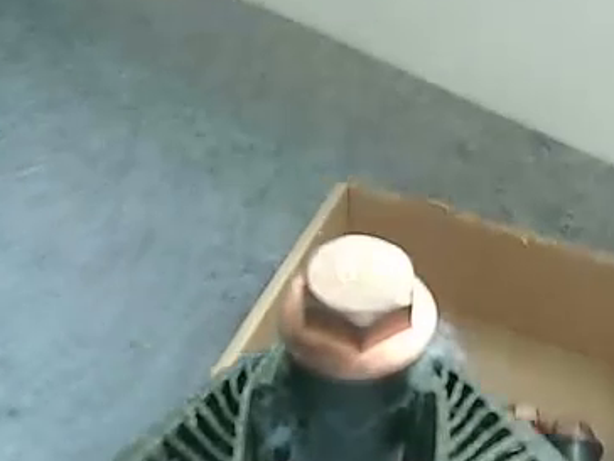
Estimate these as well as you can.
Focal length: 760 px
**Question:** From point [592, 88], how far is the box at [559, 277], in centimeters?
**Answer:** 16.3 cm

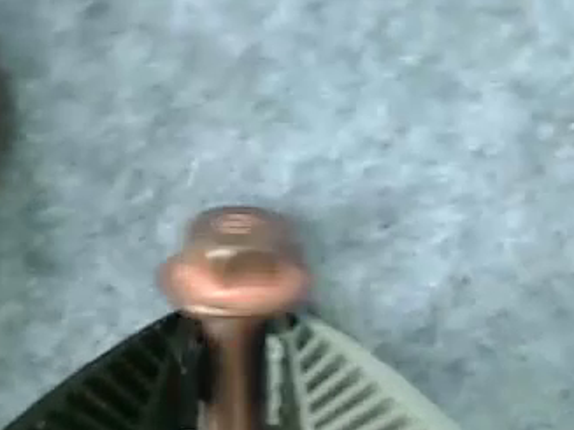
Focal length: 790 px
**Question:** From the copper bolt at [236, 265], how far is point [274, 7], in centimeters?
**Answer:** 3.5 cm

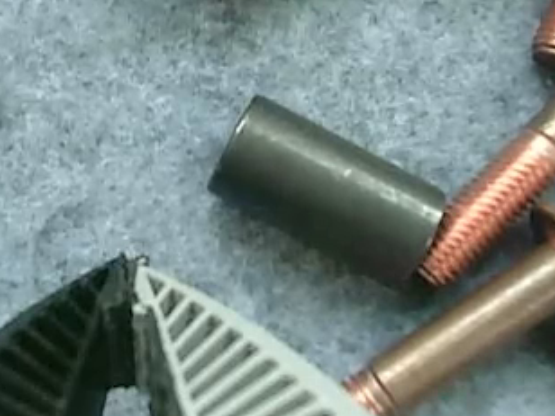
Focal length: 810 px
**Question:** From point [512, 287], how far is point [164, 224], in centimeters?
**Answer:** 5.6 cm

